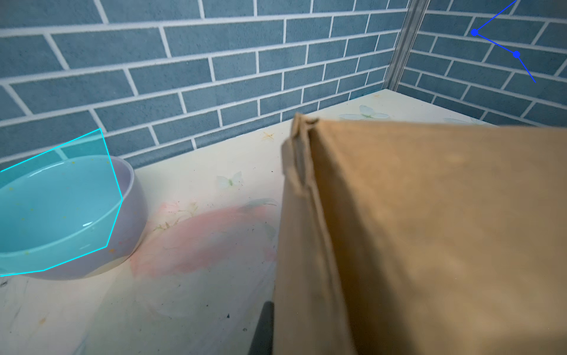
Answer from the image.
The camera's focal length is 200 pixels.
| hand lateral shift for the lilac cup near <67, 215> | Left by 9.3 in. |
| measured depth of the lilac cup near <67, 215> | 9.0 in. |
